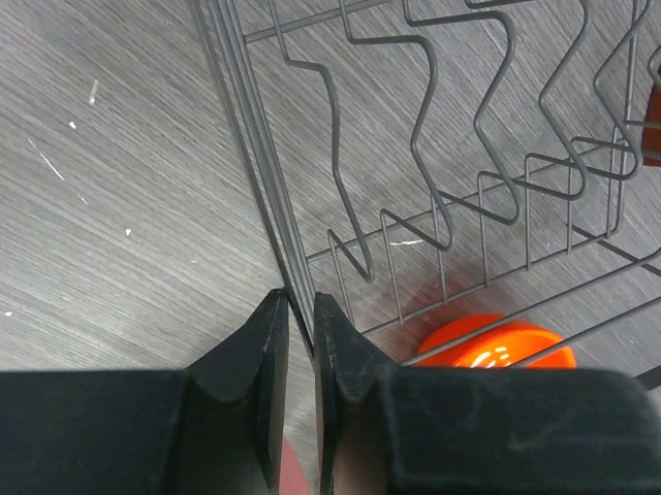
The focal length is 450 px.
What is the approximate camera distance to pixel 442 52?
0.241 m

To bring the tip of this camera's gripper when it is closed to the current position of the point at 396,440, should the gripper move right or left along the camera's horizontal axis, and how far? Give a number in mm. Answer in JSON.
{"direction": "right", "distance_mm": 16}

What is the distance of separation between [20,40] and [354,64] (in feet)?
0.492

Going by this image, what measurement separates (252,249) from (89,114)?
103mm

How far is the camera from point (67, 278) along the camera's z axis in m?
0.218

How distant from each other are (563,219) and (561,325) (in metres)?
0.092

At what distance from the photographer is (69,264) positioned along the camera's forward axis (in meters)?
0.216

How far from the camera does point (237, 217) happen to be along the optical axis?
236 millimetres

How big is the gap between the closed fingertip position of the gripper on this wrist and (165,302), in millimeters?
122

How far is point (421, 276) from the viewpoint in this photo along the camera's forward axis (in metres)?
0.292

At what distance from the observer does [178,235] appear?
9.02 inches

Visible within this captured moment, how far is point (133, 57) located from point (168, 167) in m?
0.051

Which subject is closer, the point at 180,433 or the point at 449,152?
the point at 180,433

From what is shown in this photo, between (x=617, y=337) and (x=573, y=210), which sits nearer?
(x=573, y=210)

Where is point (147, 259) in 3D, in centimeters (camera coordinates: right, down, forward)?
(-9.6, 0.6, 22.8)

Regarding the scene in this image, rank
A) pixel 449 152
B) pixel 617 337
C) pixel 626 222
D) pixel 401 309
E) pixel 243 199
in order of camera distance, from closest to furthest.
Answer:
pixel 243 199
pixel 449 152
pixel 401 309
pixel 626 222
pixel 617 337

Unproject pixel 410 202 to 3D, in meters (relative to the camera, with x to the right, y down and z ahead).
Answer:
(0.047, -0.027, 0.268)

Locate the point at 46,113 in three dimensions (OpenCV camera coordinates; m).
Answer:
(-0.126, -0.059, 0.189)

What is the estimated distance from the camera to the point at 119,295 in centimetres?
23.0

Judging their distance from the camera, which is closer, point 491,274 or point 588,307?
point 491,274

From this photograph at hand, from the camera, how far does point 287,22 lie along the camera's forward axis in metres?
0.209

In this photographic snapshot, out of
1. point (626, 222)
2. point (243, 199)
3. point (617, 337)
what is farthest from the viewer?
point (617, 337)

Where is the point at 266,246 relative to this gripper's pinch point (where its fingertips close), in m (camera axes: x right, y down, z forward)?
(-0.024, -0.019, 0.100)

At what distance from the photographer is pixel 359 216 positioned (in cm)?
26.1

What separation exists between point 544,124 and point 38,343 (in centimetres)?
31.7

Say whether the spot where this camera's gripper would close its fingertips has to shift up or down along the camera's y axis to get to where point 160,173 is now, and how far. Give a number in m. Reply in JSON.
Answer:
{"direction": "up", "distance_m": 0.055}
